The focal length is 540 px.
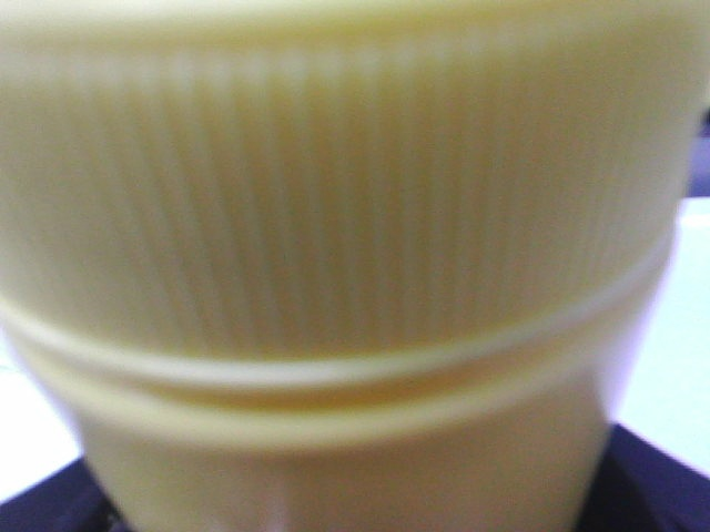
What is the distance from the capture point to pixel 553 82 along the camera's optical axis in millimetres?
85

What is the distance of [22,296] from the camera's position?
96mm

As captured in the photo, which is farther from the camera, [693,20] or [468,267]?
[693,20]

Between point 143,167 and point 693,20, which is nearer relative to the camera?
point 143,167

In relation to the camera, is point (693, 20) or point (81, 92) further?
point (693, 20)

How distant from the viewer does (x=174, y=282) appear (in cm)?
8.1

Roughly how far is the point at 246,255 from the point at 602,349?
3.27 inches

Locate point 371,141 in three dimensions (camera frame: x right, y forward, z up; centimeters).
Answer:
(0.3, 7.6, 1.6)

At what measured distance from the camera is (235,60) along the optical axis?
0.077 m

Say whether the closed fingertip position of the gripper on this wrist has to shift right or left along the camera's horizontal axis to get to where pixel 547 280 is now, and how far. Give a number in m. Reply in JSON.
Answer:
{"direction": "right", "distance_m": 0.033}

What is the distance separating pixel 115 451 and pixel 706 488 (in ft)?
0.241

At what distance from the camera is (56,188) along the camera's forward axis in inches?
3.23

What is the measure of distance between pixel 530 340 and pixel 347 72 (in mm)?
58

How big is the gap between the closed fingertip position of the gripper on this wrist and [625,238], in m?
0.066

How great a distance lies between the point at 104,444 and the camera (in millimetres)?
75

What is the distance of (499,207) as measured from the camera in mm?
84

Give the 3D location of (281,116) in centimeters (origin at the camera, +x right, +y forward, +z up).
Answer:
(-1.0, 7.5, 1.9)

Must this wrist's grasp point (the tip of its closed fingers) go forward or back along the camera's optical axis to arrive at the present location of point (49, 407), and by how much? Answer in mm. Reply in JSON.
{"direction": "forward", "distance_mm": 110}

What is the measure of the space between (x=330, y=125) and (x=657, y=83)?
6.9 cm

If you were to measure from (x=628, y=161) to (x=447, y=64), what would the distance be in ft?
0.161

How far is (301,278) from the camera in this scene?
7.9cm

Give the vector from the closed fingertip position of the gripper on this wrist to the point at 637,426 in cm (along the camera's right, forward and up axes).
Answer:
(9.7, 7.6, -2.9)

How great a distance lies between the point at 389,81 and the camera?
76mm

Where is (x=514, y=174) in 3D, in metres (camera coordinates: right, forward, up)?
(0.025, 0.084, 0.012)

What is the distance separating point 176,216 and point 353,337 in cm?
3.1
